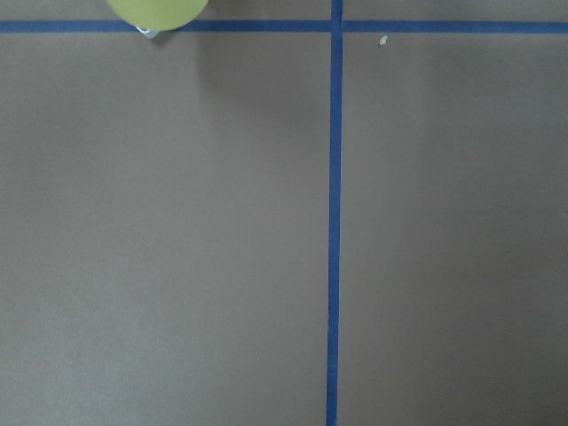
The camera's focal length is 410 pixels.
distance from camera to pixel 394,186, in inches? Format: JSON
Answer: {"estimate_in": 14.0}
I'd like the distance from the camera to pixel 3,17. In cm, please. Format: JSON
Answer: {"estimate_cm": 33.1}
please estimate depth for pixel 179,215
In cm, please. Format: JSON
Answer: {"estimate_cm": 35.4}
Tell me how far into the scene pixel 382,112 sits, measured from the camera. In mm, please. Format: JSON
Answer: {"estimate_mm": 347}
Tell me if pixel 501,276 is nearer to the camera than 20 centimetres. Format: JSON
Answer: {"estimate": false}
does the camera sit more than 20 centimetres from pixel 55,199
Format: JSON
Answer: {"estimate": true}
